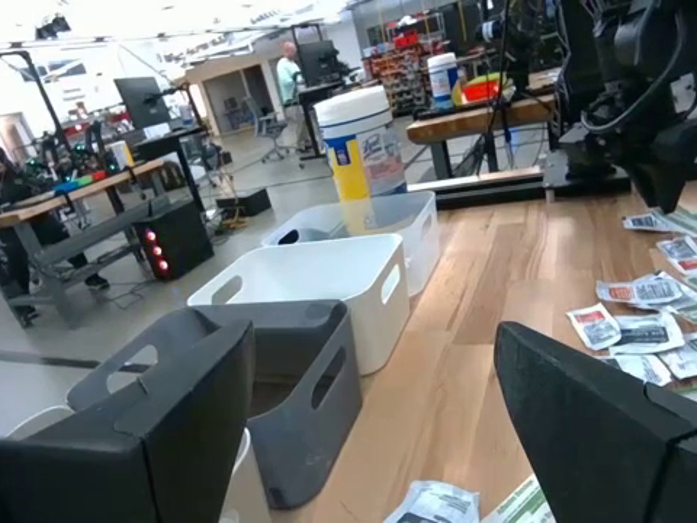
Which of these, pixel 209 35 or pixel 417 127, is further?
pixel 209 35

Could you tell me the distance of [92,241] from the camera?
3.16 meters

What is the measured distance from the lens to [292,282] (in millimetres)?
554

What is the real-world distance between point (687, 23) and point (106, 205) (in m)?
3.86

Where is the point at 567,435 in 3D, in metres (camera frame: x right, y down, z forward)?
(0.037, 0.030, 0.080)

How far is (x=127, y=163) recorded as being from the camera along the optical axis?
11.443ft

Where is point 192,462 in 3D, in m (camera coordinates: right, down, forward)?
(-0.023, 0.030, 0.069)

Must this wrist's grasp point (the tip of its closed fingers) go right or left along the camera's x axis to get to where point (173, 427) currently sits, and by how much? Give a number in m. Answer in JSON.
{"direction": "left", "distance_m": 0.032}

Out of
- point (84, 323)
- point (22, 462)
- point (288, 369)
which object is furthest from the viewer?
point (84, 323)

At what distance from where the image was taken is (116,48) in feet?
16.37

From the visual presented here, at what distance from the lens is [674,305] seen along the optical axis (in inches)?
15.35

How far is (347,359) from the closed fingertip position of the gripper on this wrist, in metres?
0.25

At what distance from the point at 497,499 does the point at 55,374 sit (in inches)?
112.18

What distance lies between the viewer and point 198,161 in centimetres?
543.7

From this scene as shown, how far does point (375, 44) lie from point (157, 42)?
95.29 inches

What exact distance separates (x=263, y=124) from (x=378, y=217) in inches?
209.25

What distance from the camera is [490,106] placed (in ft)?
5.74

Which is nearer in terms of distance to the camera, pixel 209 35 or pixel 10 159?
pixel 10 159

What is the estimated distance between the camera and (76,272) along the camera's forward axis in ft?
10.57

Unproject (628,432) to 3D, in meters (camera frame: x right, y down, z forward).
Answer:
(0.040, 0.024, 0.066)

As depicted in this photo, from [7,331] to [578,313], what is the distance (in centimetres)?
403.8

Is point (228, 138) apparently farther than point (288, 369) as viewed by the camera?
Yes

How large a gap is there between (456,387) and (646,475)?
31.9 centimetres

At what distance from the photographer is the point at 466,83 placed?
2.06m

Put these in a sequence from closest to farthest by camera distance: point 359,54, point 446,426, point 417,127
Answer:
point 446,426, point 417,127, point 359,54

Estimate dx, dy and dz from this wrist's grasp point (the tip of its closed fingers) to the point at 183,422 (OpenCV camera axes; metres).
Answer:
(-0.032, 0.003, -0.044)

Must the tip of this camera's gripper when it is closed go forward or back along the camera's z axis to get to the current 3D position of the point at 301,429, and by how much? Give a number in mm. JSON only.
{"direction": "forward", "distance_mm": 176}
